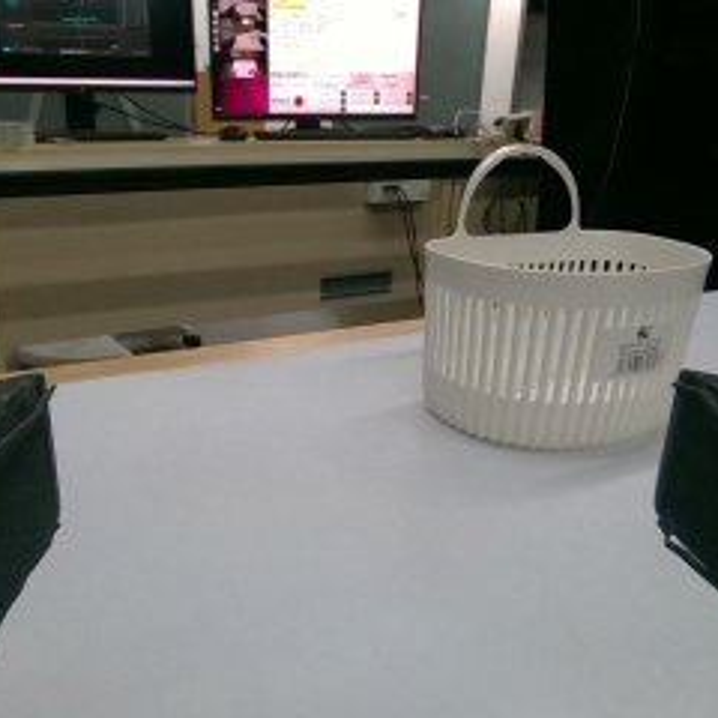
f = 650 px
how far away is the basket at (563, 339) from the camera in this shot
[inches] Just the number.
12.8
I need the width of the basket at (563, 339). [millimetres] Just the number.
145
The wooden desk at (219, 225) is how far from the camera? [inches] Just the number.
59.8
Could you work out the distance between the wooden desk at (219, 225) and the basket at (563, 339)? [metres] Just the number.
1.265
